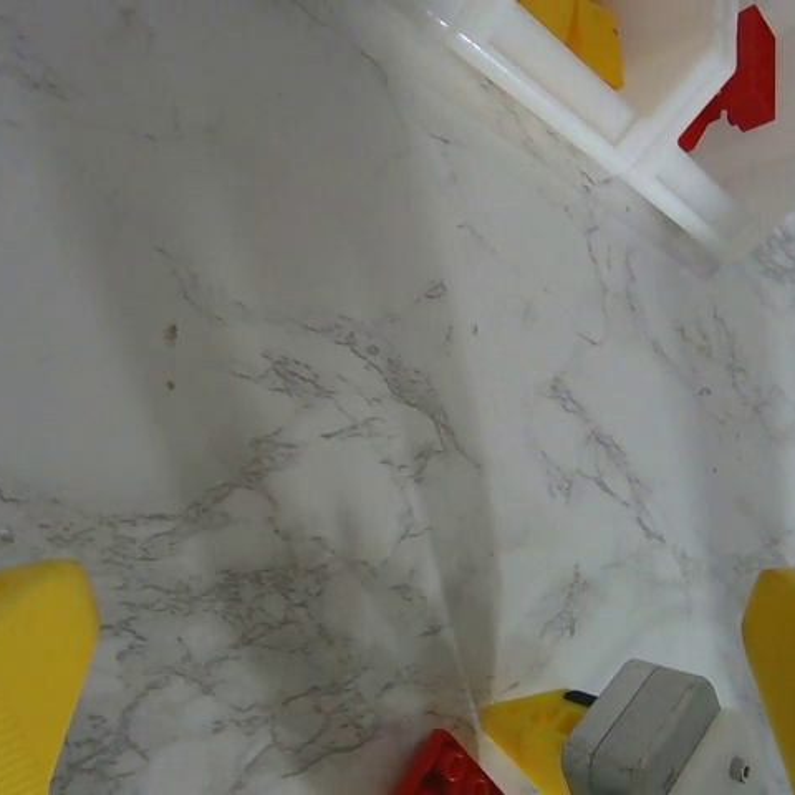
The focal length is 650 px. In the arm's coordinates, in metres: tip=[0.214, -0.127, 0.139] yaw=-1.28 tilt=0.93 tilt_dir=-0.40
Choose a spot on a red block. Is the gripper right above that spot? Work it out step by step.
Red block: pixel (441, 769)
Spot straight below the gripper: (140, 538)
Gap right in the picture ≈ 0.103 m
Gap up in the picture ≈ -0.084 m
Picture right, in the arm's axes = (cos(yaw), sin(yaw)) = (cos(-1.28), sin(-1.28)) = (0.287, -0.958)
Picture up, in the arm's axes = (-sin(yaw), cos(yaw)) = (0.958, 0.287)
Move = gap right · picture right + gap up · picture up = 0.103 · (0.287, -0.958) + (-0.084) · (0.958, 0.287) = (-0.051, -0.123) m
Target = tip + move = (0.214, -0.127) + (-0.051, -0.123) = (0.163, -0.250) m
Distance to move = √((-0.051)² + (-0.123)²) = 0.133 m
Lined up (within 0.02 m)? 0.133 ≥ 0.02, so no
